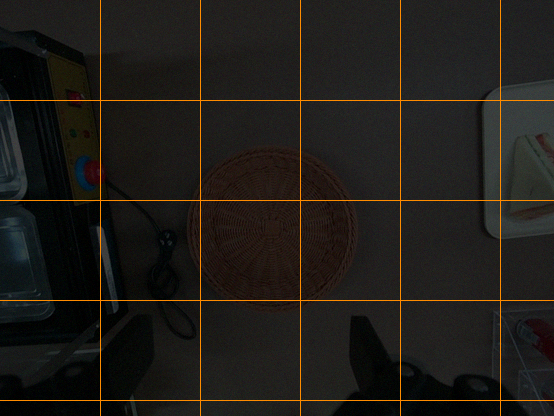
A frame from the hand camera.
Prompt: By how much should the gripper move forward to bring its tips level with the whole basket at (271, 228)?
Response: Approx. 17.6 inches

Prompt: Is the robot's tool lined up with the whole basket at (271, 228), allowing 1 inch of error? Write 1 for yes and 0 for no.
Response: 0

